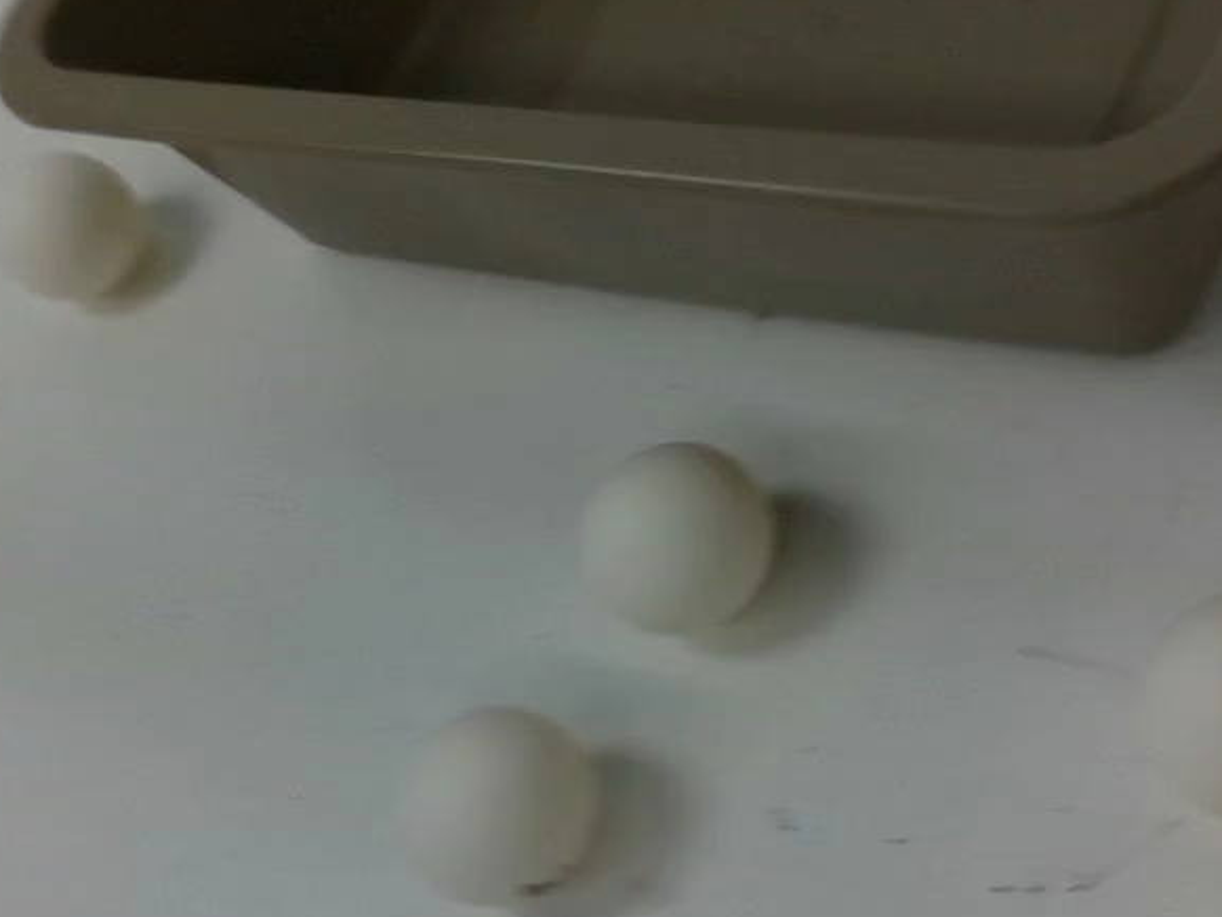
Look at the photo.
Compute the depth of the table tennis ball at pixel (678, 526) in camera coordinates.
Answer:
About 38 centimetres.
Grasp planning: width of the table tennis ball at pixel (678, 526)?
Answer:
About 4 centimetres.
